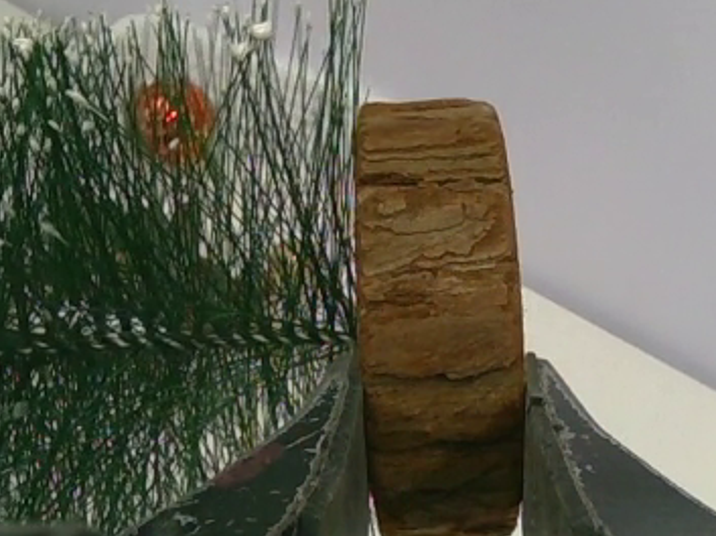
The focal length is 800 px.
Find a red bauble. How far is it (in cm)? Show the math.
Location: (175, 116)
Edge pixels: (134, 122), (213, 122)
Size in pixels = 213 - 134 = 79 px
Physical size: about 1.5 cm
Distance from the camera = focal length * physical size / size in pixels = 800 * 1.5 / 79 = 15.2 cm
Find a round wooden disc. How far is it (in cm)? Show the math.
Location: (441, 309)
Edge pixels: (360, 325), (522, 317)
Size in pixels = sqrt((522 - 360)^2 + (325 - 317)^2) = 162 px
Physical size: about 2.6 cm
Distance from the camera = focal length * physical size / size in pixels = 800 * 2.6 / 162 = 12.8 cm
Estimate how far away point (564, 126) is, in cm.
69.3
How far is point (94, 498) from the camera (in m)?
0.165
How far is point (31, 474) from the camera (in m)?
0.163
